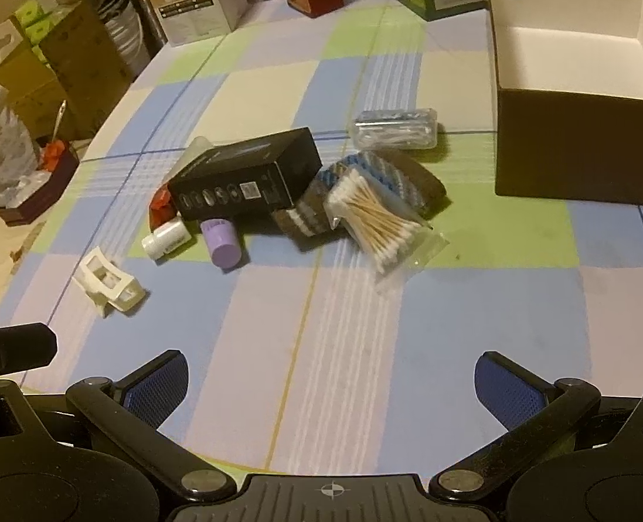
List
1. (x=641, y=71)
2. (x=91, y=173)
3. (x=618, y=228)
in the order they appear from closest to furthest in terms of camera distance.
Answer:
(x=618, y=228), (x=641, y=71), (x=91, y=173)

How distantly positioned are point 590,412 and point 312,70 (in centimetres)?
57.8

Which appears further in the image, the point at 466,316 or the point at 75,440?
the point at 466,316

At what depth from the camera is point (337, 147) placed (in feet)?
1.504

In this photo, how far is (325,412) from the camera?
0.296 m

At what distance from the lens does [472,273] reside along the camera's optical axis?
333mm

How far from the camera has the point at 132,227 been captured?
46.5cm

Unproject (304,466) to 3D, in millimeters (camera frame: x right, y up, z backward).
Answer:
(-12, -139, -275)

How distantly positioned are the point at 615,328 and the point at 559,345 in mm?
49

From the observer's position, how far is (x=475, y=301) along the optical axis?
318 millimetres

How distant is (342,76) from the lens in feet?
1.770

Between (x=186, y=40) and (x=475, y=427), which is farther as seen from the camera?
(x=186, y=40)

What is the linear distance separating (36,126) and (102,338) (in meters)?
1.131

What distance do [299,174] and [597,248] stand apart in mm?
263

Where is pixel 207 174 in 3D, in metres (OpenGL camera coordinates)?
(-0.101, 0.077, -0.376)

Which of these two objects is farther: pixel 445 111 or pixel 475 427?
pixel 445 111

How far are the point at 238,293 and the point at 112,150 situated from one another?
0.361 metres

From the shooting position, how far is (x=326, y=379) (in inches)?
12.25

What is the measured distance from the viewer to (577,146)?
296 millimetres

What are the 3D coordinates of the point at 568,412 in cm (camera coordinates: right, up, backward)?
(4.8, -3.0, -7.3)

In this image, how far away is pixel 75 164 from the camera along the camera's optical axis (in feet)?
3.581

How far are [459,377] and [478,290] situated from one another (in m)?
0.073

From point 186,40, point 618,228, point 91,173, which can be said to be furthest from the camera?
point 186,40
